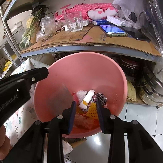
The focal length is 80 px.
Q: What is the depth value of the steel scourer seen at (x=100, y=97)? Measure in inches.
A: 12.2 inches
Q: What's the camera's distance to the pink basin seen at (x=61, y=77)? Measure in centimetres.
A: 25.3 centimetres
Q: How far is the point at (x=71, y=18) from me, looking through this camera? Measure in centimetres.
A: 23.9 centimetres
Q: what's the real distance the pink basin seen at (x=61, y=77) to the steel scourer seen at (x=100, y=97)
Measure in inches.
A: 7.0 inches
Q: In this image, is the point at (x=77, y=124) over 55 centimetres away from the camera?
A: no
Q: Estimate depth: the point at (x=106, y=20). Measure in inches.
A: 11.8 inches
